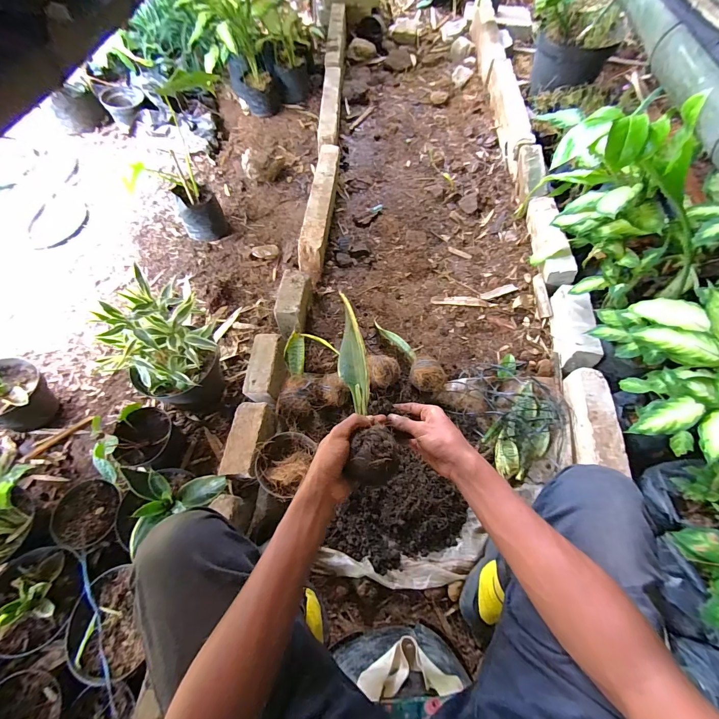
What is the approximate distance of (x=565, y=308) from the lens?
105.5cm

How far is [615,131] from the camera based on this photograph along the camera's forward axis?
555mm

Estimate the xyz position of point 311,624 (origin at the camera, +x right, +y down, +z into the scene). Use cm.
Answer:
(-9.0, 49.9, 65.7)

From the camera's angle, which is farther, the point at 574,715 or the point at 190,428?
the point at 190,428

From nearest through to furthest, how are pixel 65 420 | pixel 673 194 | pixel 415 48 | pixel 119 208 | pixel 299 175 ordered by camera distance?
pixel 673 194
pixel 65 420
pixel 119 208
pixel 299 175
pixel 415 48

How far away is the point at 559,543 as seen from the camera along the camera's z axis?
38.1 cm

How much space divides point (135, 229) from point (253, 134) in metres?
0.827

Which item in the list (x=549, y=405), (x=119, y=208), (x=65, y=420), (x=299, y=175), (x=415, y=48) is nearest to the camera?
(x=549, y=405)

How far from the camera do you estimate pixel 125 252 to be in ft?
4.376

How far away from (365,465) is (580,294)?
948mm

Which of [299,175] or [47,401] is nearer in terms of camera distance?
[47,401]

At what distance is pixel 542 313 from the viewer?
1133mm

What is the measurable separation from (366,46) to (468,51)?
60.2 centimetres

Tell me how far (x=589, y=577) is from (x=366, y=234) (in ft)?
4.234

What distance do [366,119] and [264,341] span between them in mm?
1494

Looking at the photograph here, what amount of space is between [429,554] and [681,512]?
564 millimetres

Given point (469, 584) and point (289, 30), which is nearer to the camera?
point (469, 584)

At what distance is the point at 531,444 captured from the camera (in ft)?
3.086

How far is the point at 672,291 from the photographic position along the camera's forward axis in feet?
3.068

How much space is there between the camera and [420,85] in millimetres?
1935

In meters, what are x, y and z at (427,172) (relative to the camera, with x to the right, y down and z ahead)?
(0.311, -0.857, 1.597)

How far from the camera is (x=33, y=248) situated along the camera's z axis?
53.61 inches

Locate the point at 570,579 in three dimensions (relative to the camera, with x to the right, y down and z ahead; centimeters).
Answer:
(21.5, 22.4, 35.6)
